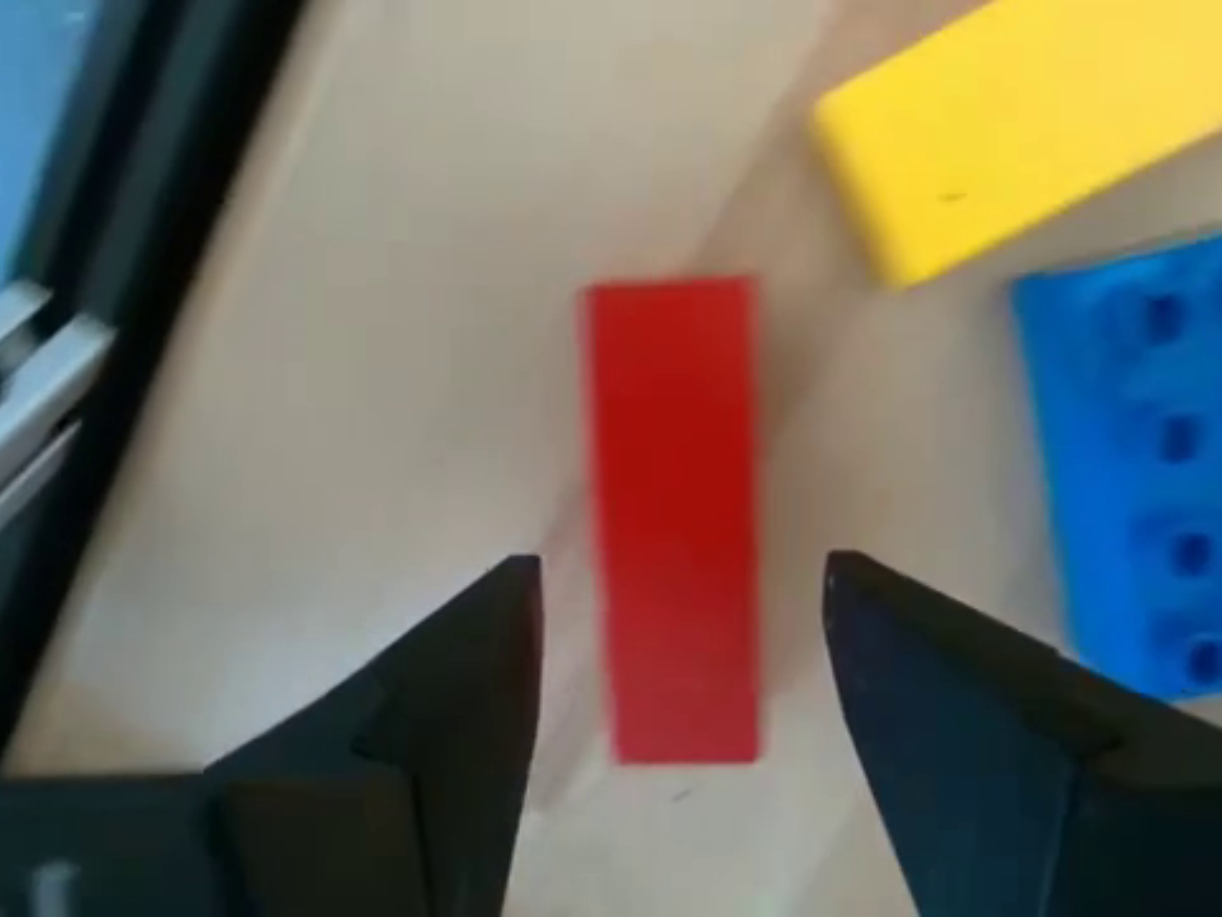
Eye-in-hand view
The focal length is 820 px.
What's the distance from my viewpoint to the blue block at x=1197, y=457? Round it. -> Looks like 4 inches.
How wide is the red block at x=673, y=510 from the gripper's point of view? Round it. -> Approximately 1 inch.
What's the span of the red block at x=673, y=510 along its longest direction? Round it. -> It measures roughly 3 inches.
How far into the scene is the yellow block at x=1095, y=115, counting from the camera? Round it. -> Approximately 4 inches.
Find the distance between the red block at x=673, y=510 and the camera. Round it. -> Close to 5 inches.
